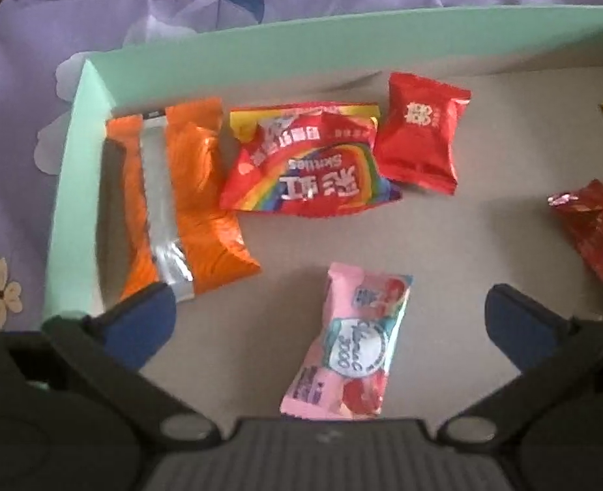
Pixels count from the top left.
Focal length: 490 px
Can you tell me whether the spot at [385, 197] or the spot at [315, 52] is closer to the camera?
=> the spot at [385, 197]
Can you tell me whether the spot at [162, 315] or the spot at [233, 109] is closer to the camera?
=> the spot at [162, 315]
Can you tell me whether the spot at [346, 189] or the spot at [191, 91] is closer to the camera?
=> the spot at [346, 189]
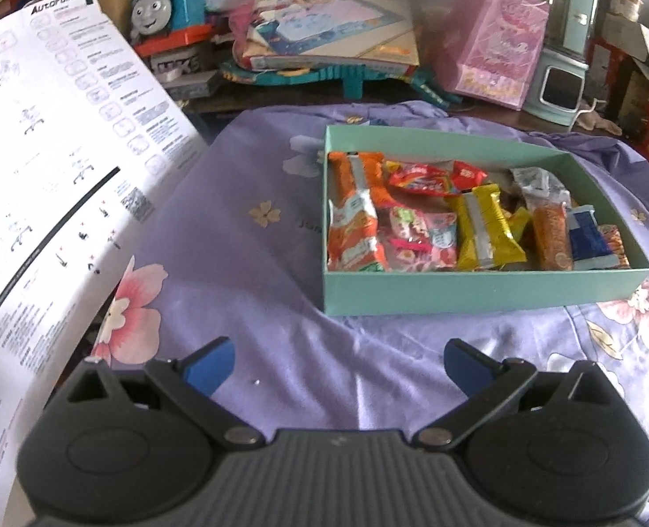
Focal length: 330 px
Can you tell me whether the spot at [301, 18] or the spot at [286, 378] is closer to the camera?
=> the spot at [286, 378]
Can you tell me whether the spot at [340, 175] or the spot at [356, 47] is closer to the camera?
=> the spot at [340, 175]
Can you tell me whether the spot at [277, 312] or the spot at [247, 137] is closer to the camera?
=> the spot at [277, 312]
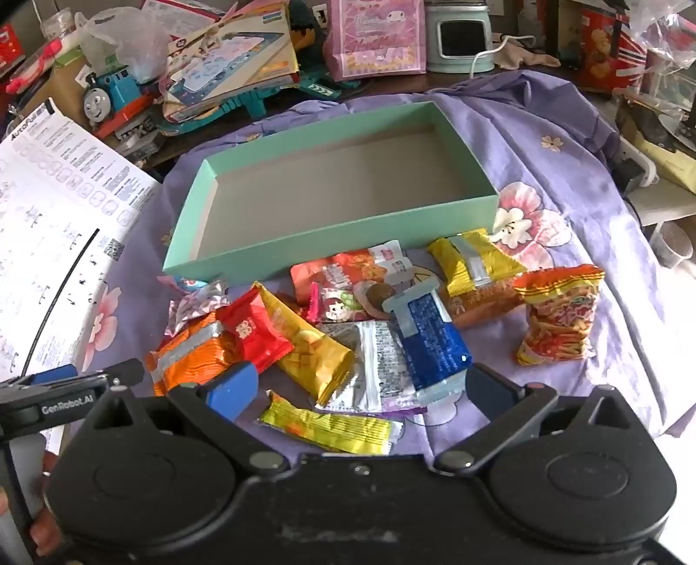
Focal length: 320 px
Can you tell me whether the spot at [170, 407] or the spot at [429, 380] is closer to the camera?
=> the spot at [170, 407]
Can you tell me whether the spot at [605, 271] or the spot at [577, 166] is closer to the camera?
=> the spot at [605, 271]
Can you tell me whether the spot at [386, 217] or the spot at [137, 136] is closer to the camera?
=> the spot at [386, 217]
